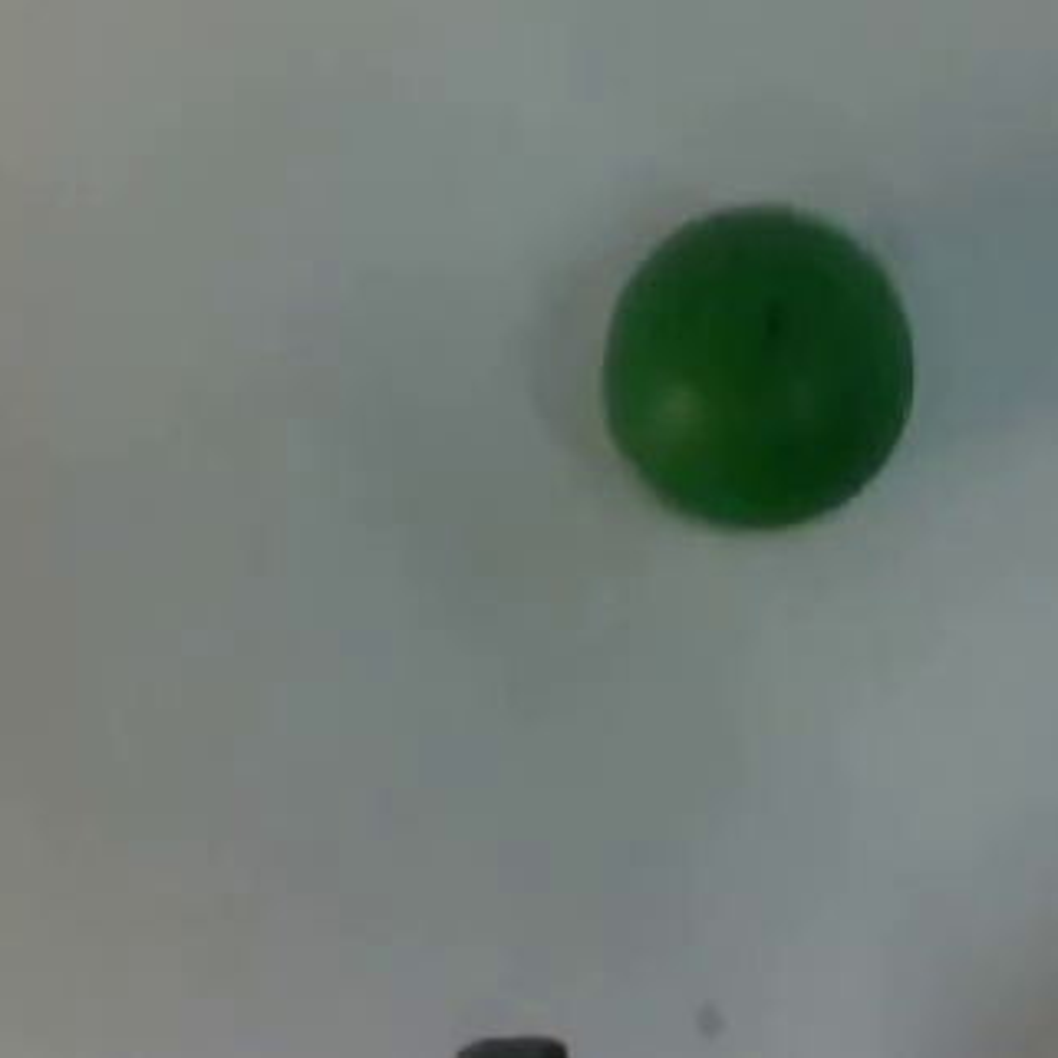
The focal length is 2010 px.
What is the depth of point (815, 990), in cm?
29.2
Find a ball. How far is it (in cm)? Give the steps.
Pixel: (753, 364)
Edge pixels: (759, 205), (759, 529)
Size in pixels = 529 − 205 = 324 px
Actual size ≈ 4.4 cm
Depth = focal length × actual size ÷ size in pixels = 2010 × 4.4 ÷ 324 = 27.3 cm
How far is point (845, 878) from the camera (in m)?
0.295
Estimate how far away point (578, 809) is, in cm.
29.3
